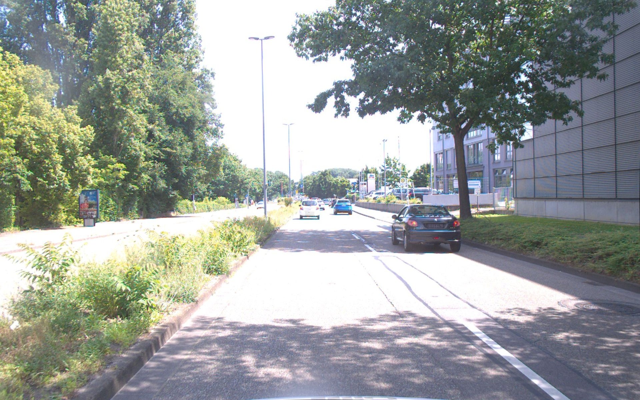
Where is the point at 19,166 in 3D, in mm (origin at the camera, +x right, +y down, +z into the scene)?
(-15984, -1485, 28160)

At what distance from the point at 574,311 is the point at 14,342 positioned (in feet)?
22.1

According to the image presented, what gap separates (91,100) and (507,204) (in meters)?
33.0

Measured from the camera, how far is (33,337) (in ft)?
15.6

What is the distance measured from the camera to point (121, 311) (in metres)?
6.18

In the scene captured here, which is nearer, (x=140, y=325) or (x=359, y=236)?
(x=140, y=325)

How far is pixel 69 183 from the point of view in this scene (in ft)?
107

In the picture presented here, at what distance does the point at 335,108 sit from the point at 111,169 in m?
24.7

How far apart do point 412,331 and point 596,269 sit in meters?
5.98

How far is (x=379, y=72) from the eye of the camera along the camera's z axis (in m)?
18.3

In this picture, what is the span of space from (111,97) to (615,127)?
34.8 meters

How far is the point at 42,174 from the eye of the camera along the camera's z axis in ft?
98.3

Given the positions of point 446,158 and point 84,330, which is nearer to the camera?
point 84,330

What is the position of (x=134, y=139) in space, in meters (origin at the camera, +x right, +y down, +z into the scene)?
(-16.13, -4.61, 45.63)

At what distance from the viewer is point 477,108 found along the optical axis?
19.1 metres

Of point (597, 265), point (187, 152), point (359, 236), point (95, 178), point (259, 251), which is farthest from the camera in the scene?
point (187, 152)

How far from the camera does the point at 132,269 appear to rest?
246 inches

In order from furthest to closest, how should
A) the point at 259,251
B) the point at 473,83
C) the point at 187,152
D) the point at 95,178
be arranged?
the point at 187,152, the point at 95,178, the point at 473,83, the point at 259,251

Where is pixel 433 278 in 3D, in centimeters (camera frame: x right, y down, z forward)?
(213, 153, 1057)

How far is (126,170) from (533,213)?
31240mm

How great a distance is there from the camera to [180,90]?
54.5 meters

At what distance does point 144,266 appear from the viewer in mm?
7638

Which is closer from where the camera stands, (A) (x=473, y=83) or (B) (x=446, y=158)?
(A) (x=473, y=83)
